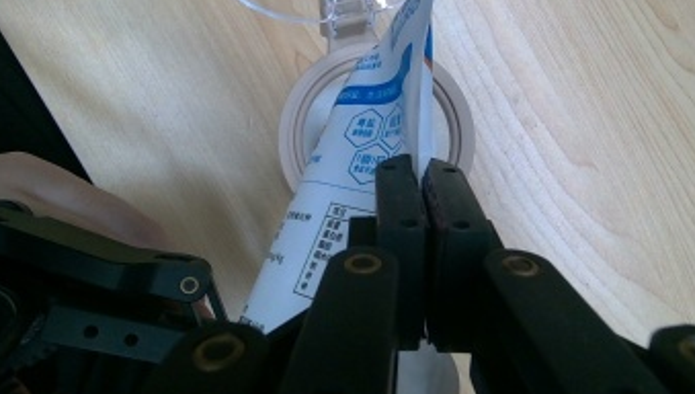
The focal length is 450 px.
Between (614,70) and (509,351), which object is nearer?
(509,351)

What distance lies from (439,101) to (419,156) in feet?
0.257

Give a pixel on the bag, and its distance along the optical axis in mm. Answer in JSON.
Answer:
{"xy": [376, 126], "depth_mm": 136}

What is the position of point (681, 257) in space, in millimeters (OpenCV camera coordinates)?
(217, 40, 275)

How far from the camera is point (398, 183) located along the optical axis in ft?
0.323

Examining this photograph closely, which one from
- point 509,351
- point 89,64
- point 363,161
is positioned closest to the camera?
point 509,351

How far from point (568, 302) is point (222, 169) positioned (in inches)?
9.12

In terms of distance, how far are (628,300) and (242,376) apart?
29.6 centimetres

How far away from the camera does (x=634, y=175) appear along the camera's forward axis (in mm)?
272

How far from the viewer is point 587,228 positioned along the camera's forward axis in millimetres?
273

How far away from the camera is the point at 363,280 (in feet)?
0.227

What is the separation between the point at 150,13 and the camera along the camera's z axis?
26.4cm

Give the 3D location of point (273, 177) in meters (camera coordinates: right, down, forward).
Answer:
(-0.043, -0.012, 0.268)

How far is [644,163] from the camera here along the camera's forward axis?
0.894 feet

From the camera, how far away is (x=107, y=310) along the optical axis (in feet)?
0.423

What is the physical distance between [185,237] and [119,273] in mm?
148

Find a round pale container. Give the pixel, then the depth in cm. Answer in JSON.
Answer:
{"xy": [298, 126], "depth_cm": 17.6}

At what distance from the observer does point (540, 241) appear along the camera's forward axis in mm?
272

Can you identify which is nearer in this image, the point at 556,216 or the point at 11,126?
the point at 556,216
